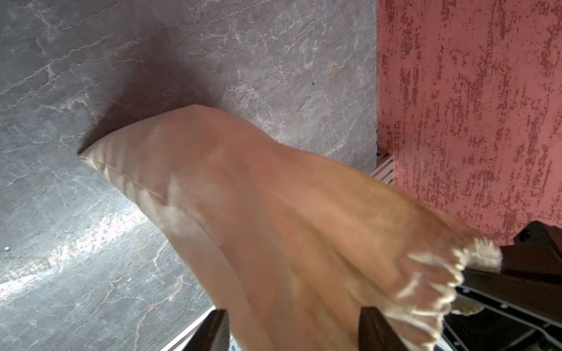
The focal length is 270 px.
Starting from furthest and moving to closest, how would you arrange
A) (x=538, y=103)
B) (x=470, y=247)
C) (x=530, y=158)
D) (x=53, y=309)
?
(x=530, y=158) → (x=538, y=103) → (x=53, y=309) → (x=470, y=247)

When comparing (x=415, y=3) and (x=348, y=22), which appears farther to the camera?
(x=415, y=3)

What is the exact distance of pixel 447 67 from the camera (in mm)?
525

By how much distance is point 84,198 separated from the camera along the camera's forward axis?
0.290m

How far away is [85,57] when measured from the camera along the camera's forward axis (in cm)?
25.8

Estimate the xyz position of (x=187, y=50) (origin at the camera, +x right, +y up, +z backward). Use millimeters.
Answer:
(-105, 133, -314)

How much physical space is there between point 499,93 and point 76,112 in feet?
2.075

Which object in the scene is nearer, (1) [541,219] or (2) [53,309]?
(2) [53,309]

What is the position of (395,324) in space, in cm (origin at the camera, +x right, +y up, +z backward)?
(4.8, -5.7, -11.4)

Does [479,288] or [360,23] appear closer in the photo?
[479,288]

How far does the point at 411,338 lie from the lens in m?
0.111

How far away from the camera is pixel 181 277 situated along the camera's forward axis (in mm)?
391

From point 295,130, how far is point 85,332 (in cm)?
36.6

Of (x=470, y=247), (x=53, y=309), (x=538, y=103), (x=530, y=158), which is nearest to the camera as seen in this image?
(x=470, y=247)

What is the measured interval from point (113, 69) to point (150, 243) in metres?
0.190

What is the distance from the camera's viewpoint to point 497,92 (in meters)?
0.480

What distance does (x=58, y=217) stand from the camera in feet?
0.919

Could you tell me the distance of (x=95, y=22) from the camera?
0.839ft

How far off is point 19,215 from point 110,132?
10.1 cm

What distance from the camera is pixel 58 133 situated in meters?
0.261

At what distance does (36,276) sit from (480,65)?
695mm

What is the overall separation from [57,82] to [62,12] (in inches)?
2.19

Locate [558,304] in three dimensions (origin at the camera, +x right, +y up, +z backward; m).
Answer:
(0.124, -0.054, -0.118)
